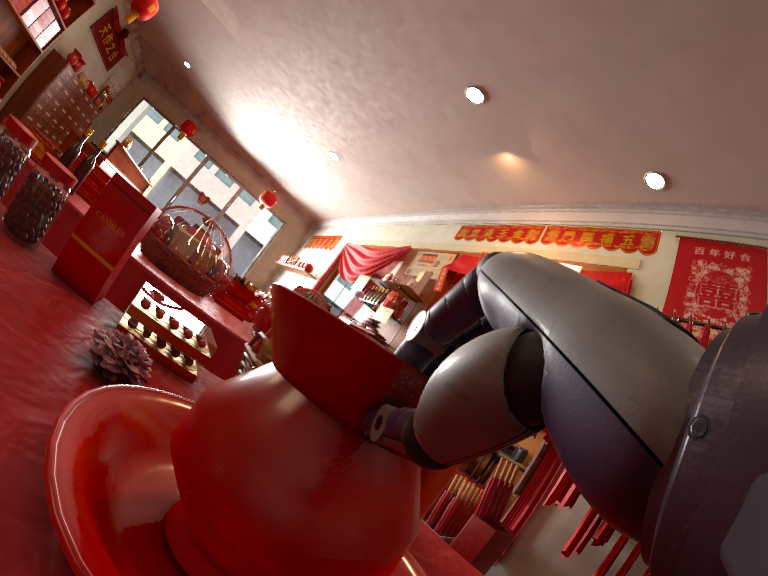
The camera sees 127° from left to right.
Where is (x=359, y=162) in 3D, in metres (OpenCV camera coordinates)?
(-0.289, -1.478, 3.905)

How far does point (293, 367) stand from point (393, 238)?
4.217 meters

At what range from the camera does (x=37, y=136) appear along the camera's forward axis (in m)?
0.866

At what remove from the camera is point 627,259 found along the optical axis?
1889 mm

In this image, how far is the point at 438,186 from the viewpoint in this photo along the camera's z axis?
339.8cm

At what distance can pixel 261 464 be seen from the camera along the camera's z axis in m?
0.153

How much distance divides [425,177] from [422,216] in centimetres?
72.5

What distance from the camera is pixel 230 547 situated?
13.6cm

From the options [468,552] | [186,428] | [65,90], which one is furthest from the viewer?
[65,90]

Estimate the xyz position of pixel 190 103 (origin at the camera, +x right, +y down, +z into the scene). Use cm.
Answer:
(-361.9, -345.1, 516.0)

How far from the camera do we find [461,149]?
106.10 inches

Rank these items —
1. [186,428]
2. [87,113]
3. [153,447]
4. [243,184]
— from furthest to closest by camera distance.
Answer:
[243,184], [87,113], [153,447], [186,428]

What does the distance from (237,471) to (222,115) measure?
20.302 ft

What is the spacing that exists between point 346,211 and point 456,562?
215.13 inches

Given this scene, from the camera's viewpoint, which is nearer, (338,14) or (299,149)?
(338,14)

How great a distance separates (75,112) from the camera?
3.214 meters

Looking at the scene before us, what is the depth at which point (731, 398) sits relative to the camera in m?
0.030

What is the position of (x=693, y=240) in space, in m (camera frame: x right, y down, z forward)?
(1.949, -0.299, 1.560)

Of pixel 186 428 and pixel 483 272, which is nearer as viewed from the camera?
pixel 483 272

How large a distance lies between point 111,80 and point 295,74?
14.575ft

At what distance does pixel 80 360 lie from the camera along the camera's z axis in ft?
0.933

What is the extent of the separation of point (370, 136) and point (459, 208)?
118.5 cm

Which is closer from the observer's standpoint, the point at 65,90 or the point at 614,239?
the point at 614,239
